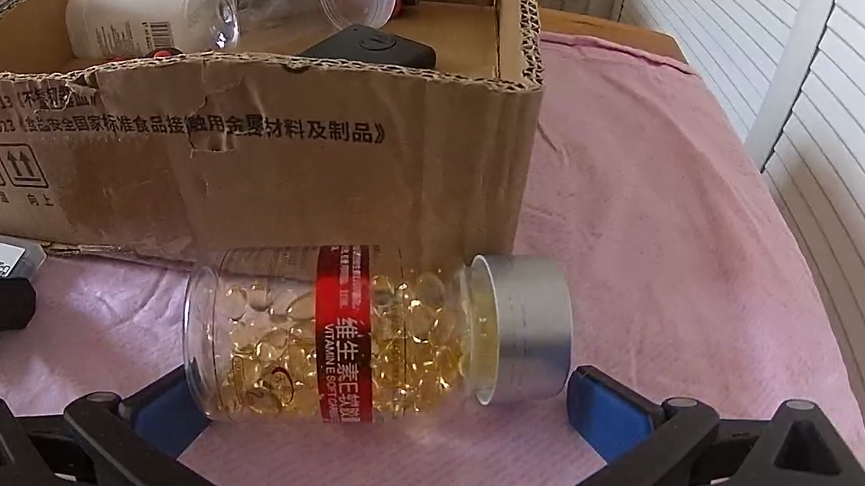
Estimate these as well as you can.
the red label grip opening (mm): 12
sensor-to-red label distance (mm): 131
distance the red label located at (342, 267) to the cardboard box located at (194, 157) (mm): 53
